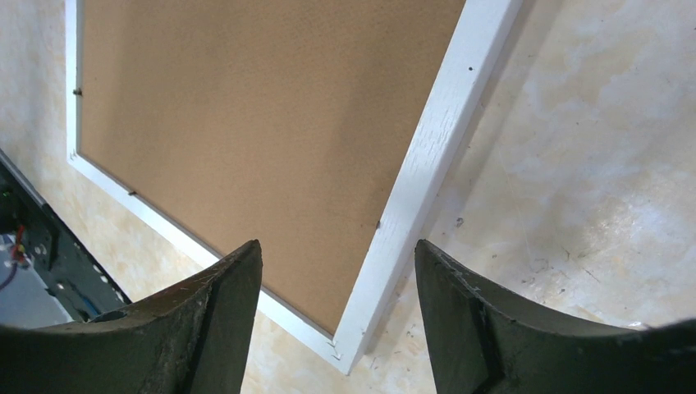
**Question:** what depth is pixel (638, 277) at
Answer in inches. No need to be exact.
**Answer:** 6in

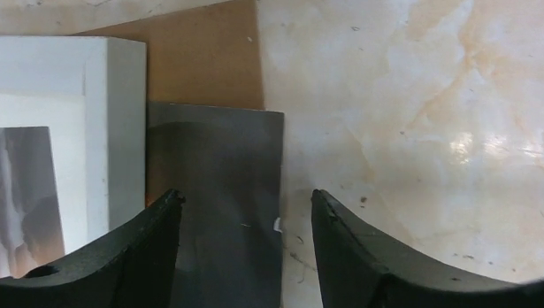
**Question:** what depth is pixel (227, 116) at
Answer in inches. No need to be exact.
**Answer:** 6in

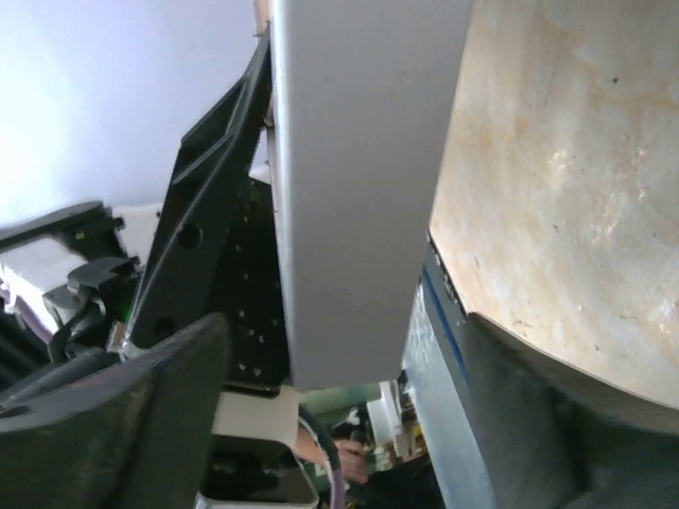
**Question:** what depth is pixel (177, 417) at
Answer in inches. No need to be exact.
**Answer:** 4in

